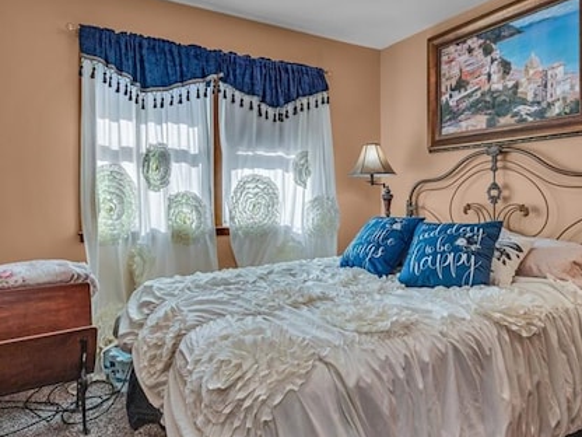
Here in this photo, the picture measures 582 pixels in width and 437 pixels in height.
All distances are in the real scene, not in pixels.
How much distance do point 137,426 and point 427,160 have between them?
269 centimetres

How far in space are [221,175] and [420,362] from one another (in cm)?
217

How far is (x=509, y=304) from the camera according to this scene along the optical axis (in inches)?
67.9

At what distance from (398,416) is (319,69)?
2.92 metres

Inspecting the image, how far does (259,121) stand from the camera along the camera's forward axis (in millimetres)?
3329

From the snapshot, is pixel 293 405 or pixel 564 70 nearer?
pixel 293 405

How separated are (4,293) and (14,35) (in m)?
1.54

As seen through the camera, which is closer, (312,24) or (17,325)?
(17,325)

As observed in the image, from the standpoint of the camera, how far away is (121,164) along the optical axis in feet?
9.23

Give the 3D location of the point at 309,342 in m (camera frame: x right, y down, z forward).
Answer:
(0.06, 0.39, 1.39)

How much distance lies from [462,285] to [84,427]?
1928 mm

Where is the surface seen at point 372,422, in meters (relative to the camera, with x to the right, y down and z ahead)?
(0.24, 0.59, 1.28)

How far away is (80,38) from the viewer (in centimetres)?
270

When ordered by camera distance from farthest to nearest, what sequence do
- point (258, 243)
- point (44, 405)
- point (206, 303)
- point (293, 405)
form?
point (258, 243) > point (44, 405) > point (206, 303) > point (293, 405)

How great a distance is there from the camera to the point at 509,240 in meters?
2.33

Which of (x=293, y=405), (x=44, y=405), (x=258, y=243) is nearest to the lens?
(x=293, y=405)

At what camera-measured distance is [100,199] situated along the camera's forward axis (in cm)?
275

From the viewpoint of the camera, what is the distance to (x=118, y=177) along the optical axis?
9.15 ft

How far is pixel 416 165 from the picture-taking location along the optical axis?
11.7 feet

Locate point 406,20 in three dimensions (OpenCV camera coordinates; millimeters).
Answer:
(897, -1539, 3252)

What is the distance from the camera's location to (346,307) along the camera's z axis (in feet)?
5.84

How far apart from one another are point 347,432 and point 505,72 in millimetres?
2539

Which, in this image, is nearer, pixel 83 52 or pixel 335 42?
pixel 83 52
